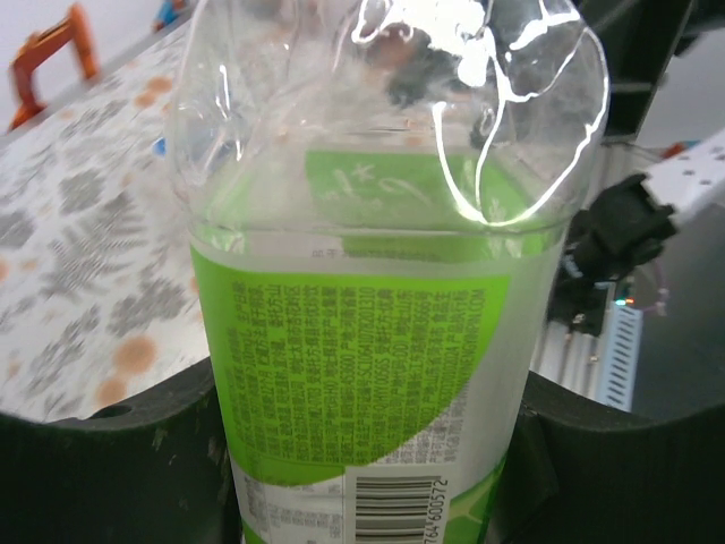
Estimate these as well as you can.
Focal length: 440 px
Estimate, in the real 3D scene, the distance from the point at 100,449 to the green bottle at 374,340. Answer in centimetres. -> 3.4 cm
For this image, determine the depth of the green bottle at 374,340. Answer in centimetres. -> 6.0 cm
What's the camera's distance to the point at 344,356? Answer in centimetres. -> 6.1 cm
